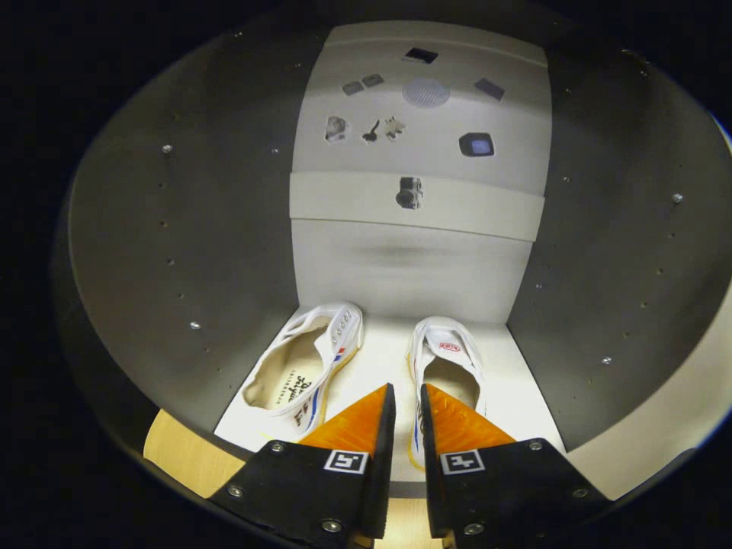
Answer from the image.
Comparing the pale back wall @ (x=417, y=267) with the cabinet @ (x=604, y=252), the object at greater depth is the pale back wall.
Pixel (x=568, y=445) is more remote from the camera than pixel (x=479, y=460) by 2.3 inches.
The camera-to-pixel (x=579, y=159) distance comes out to 6.5 inches.
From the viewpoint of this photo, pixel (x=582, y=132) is 5.7 inches away.
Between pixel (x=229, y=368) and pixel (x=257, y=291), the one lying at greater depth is pixel (x=257, y=291).
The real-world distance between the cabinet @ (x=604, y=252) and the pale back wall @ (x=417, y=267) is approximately 9.2 inches.
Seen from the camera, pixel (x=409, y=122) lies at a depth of 10.2 inches.
